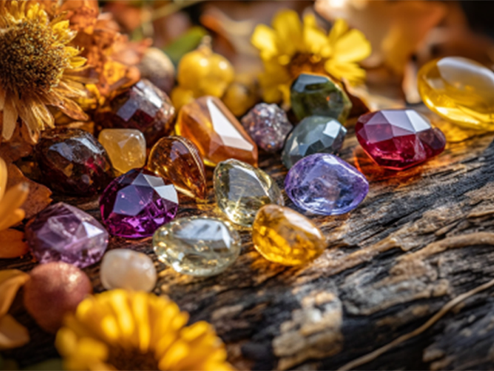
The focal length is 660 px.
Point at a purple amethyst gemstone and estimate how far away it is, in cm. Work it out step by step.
Location: (325, 185)
Edge pixels: (285, 179), (368, 191)
Span in the image = sqrt((368 - 285)^2 + (191 - 179)^2) = 84 px
True span ≈ 1.8 cm
Distance from the camera = focal length * true span / span in the image = 660 * 1.8 / 84 = 14.1 cm
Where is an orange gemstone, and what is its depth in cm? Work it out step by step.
Location: (216, 132)
Edge pixels: (182, 107), (257, 162)
Span in the image = sqrt((257 - 182)^2 + (162 - 107)^2) = 93 px
True span ≈ 2.3 cm
Distance from the camera = focal length * true span / span in the image = 660 * 2.3 / 93 = 16.3 cm
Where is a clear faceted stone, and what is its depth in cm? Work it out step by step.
Location: (197, 245)
Edge pixels: (153, 243), (239, 248)
Span in the image = sqrt((239 - 153)^2 + (248 - 243)^2) = 86 px
True span ≈ 1.7 cm
Distance from the camera = focal length * true span / span in the image = 660 * 1.7 / 86 = 13.0 cm
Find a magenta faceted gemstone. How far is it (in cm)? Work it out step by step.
Location: (398, 138)
Edge pixels: (356, 131), (445, 145)
Span in the image = sqrt((445 - 356)^2 + (145 - 131)^2) = 90 px
True span ≈ 2.2 cm
Distance from the camera = focal length * true span / span in the image = 660 * 2.2 / 90 = 16.1 cm
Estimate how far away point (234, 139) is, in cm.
16.3
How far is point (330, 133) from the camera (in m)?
0.162
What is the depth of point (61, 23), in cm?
14.7
